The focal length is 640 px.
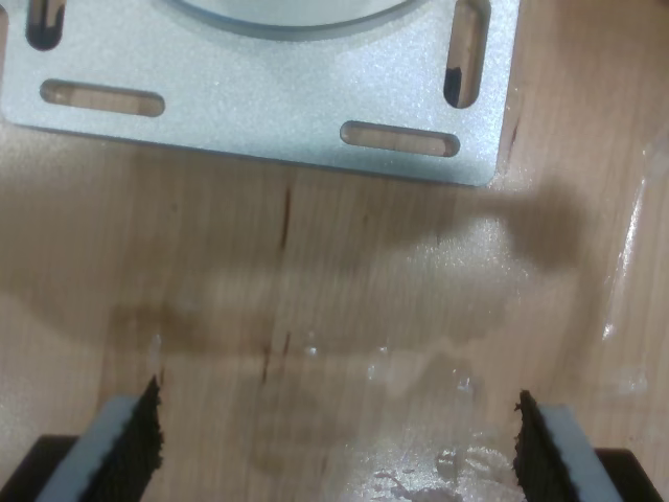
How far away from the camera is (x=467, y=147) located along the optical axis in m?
0.160

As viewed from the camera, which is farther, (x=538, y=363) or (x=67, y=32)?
(x=538, y=363)

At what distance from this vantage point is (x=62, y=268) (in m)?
0.161

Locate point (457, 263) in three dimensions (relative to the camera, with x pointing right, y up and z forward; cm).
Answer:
(3.0, -0.4, 16.8)

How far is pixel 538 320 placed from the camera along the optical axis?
0.171 meters

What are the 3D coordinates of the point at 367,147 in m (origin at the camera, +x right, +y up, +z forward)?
(0.006, 0.025, 0.158)

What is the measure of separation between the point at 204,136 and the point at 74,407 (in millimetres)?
78

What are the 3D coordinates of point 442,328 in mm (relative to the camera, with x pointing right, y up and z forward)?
(27, -21, 169)

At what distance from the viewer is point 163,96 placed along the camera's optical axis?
153 millimetres

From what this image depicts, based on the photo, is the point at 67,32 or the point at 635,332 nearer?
the point at 67,32

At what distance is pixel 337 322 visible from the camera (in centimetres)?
16.7

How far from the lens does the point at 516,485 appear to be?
0.175 meters

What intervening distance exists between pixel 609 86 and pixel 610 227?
0.037m

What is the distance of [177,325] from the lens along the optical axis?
164 millimetres

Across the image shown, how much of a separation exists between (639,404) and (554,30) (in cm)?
10.3

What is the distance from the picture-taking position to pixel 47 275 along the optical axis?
16.1 cm

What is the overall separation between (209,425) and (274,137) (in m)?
0.077

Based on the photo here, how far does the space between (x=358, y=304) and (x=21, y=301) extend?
0.279ft

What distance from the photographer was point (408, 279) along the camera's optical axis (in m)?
0.167

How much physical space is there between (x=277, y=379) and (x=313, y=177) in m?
0.054
